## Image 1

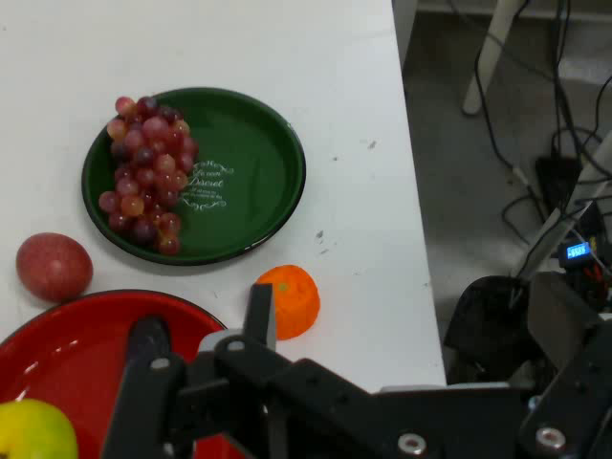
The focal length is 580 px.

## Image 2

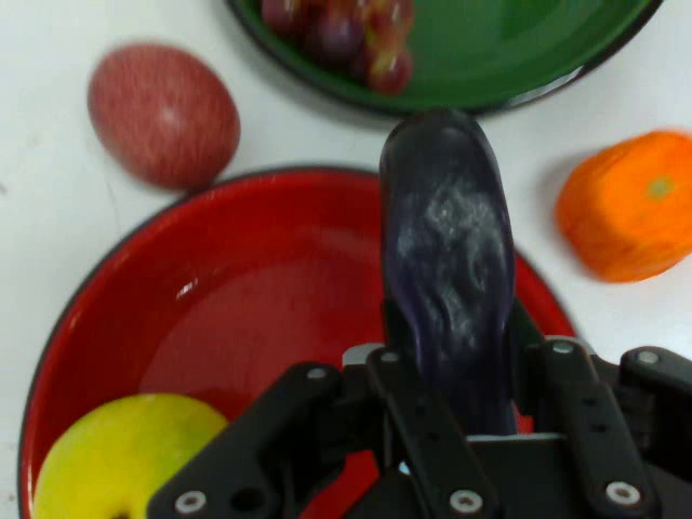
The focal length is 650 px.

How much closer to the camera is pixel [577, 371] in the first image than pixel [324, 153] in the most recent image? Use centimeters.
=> 19.4 centimetres
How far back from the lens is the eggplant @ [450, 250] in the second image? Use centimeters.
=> about 17.7 centimetres
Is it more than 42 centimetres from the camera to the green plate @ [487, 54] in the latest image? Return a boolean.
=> false
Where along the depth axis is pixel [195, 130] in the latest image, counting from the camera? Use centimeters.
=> about 25.6 centimetres
